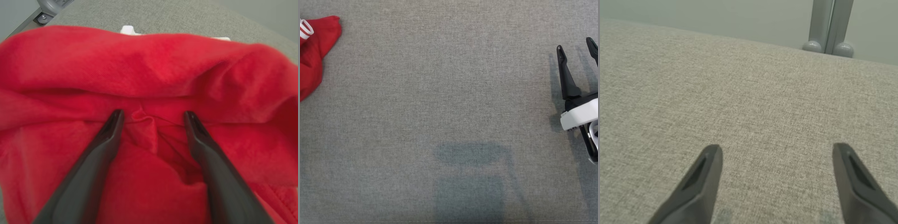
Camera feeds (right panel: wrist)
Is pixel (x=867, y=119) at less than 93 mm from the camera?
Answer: No.
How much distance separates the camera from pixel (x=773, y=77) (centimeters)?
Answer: 21.3
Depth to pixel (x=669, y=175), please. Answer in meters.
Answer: 0.135
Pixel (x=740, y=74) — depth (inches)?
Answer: 8.4
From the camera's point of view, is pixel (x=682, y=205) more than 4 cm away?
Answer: Yes.
